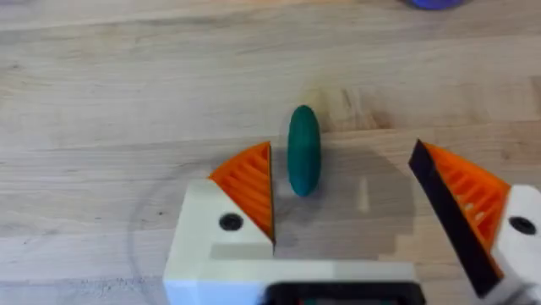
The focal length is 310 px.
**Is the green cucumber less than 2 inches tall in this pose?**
Yes.

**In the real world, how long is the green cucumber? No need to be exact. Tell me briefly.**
Tip to tip, the green cucumber measures about 4 inches.

